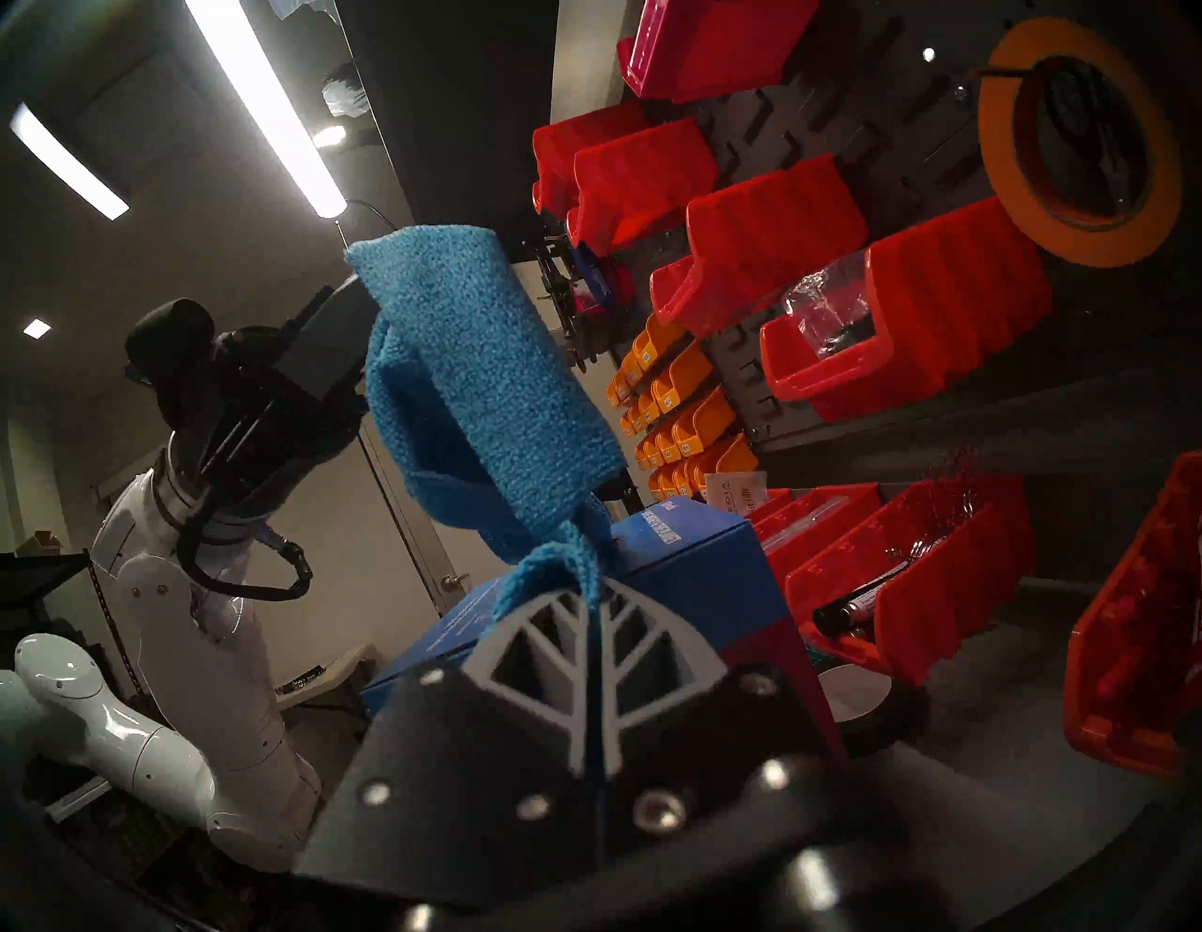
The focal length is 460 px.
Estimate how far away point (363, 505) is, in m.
2.505
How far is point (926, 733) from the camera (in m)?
0.290
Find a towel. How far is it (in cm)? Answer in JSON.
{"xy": [498, 441], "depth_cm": 14.6}
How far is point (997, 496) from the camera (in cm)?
25.8
